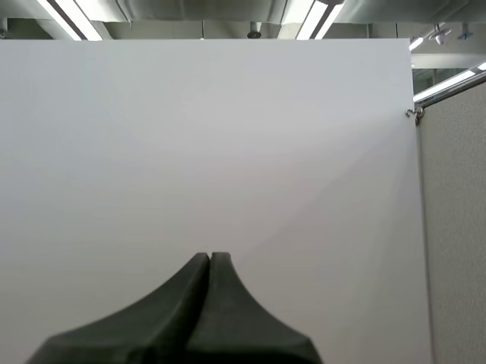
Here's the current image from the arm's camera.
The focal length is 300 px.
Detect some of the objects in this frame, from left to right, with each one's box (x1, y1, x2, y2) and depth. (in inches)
- white partition panel: [0, 39, 431, 364]; 21.7 in
- fluorescent ceiling light: [37, 0, 81, 41]; 90.3 in
- fluorescent ceiling light: [55, 0, 103, 41]; 98.1 in
- ceiling spotlight: [247, 21, 262, 39]; 110.0 in
- fluorescent ceiling light: [296, 0, 328, 40]; 94.8 in
- fluorescent ceiling light: [316, 4, 344, 39]; 98.0 in
- metal hook: [405, 107, 424, 126]; 23.4 in
- gray fabric partition: [418, 84, 486, 364]; 20.4 in
- ceiling spotlight: [429, 24, 452, 45]; 112.4 in
- ceiling spotlight: [457, 23, 474, 40]; 117.6 in

